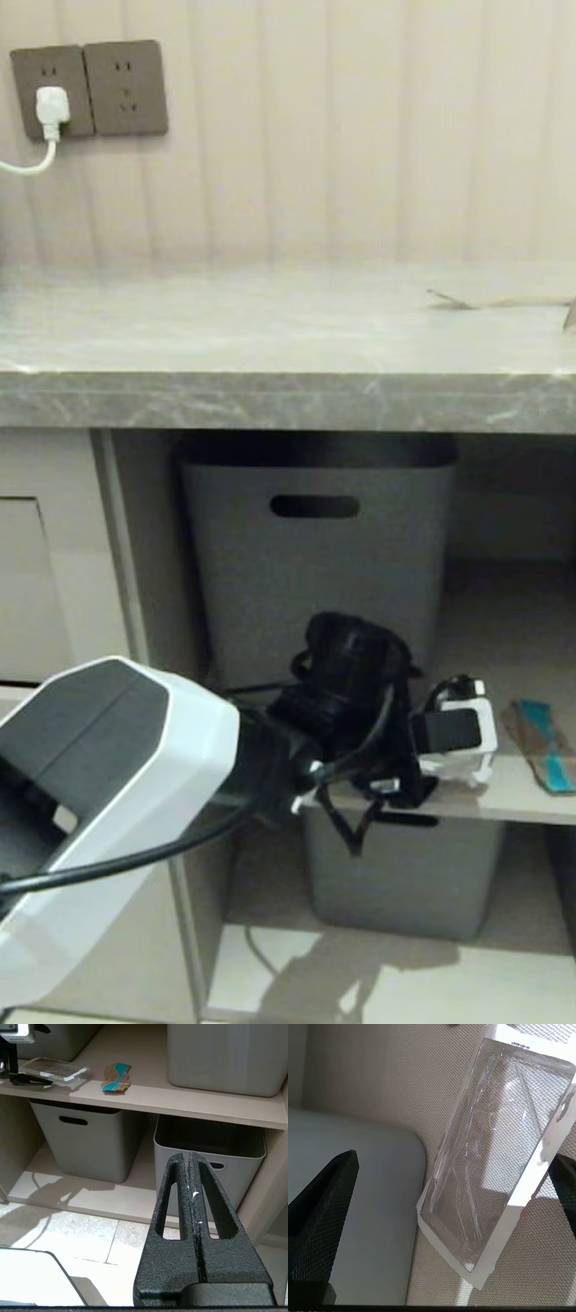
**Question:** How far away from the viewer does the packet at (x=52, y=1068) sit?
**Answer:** The camera is separated from the packet at (x=52, y=1068) by 57.3 cm.

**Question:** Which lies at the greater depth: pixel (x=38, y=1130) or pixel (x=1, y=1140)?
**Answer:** Given pixel (x=38, y=1130) and pixel (x=1, y=1140), the farther one from the lens is pixel (x=38, y=1130).

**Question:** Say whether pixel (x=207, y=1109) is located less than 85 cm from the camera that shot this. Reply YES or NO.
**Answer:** YES.

